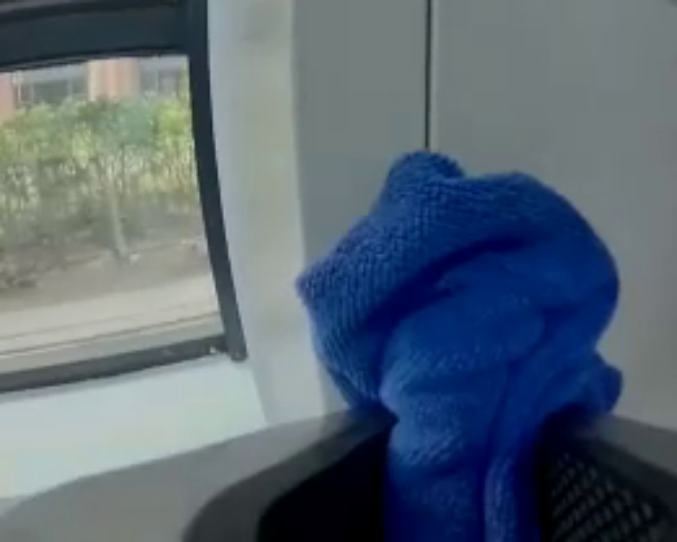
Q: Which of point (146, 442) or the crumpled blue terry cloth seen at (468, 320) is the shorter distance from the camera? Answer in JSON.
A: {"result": "crumpled blue terry cloth seen at (468, 320)"}
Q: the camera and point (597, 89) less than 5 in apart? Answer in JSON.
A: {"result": true}
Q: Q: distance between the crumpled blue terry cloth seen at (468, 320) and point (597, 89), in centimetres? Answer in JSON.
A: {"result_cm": 7.9}
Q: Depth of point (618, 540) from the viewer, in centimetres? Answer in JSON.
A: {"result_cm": 5.8}
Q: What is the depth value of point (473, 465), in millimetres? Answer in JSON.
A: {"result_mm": 82}
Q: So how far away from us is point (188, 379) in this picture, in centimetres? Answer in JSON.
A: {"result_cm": 82.1}
